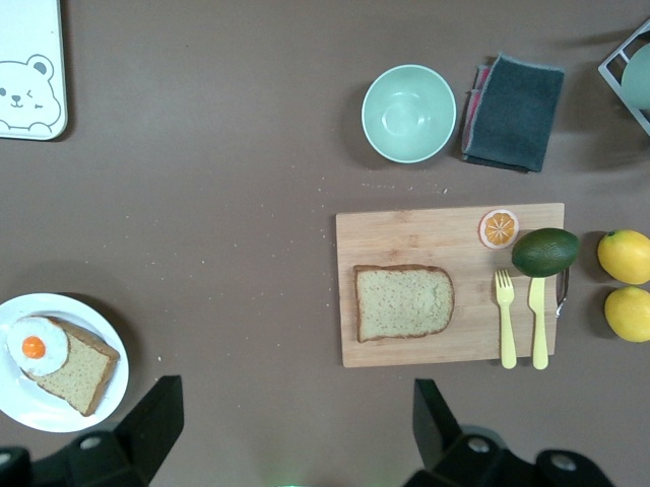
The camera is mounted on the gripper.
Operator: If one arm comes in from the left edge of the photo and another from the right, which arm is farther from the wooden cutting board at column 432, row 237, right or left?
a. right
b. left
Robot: b.
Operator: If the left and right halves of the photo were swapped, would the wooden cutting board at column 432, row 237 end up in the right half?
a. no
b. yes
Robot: a.
